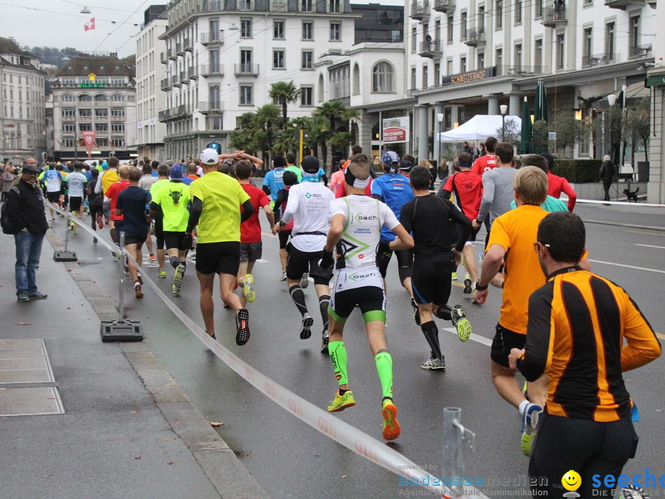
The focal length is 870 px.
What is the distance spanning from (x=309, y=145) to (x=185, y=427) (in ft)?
202

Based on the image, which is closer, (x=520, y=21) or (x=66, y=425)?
(x=66, y=425)

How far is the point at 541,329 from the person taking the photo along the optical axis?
338cm

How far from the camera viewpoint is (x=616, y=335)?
3357 mm

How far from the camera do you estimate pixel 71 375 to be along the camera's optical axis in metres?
7.28

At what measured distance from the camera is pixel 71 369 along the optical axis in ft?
24.6

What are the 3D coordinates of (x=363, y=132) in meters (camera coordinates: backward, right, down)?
(-71.03, 2.51, -9.50)

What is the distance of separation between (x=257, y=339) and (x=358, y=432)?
215 inches

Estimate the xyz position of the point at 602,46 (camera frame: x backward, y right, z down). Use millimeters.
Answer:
(-43510, 13517, -10186)

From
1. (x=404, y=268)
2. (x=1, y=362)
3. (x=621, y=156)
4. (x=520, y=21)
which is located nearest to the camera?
(x=1, y=362)

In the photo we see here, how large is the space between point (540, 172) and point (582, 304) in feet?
6.99

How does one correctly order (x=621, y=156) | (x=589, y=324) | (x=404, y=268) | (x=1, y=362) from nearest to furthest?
(x=589, y=324), (x=1, y=362), (x=404, y=268), (x=621, y=156)

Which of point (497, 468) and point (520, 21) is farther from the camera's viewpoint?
point (520, 21)

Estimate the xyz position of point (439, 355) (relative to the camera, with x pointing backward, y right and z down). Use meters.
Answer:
(-7.45, 0.92, 0.91)

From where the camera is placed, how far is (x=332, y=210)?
6.13 meters

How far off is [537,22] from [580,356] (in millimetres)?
48690

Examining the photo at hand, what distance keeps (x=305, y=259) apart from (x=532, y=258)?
430 centimetres

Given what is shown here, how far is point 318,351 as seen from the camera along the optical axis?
8441 millimetres

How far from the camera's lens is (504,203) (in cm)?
993

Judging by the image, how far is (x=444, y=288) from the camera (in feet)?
24.3

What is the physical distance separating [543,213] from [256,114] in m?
70.7

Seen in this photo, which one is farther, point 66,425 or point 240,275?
point 240,275

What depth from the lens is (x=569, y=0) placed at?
4631 cm
